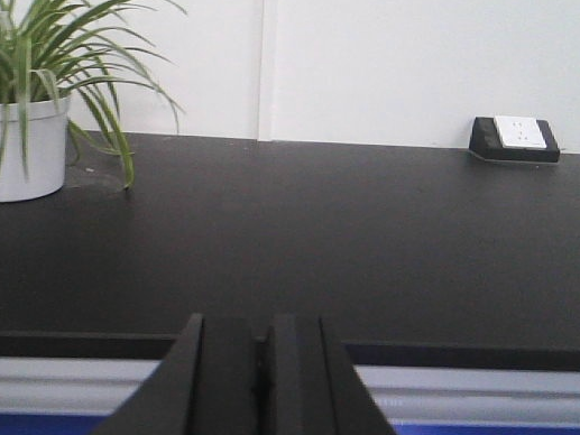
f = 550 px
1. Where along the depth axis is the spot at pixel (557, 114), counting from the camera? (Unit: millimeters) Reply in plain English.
Measured from the camera, the spot at pixel (557, 114) is 1154 mm away.
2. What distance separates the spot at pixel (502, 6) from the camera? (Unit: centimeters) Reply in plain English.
The camera is separated from the spot at pixel (502, 6) by 107.0 cm.
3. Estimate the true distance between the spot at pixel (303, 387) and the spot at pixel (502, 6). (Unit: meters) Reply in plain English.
A straight line from the spot at pixel (303, 387) to the spot at pixel (502, 6) would be 1.137 m long.
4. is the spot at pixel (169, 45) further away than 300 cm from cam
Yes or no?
No.
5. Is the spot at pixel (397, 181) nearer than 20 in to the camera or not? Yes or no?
No.
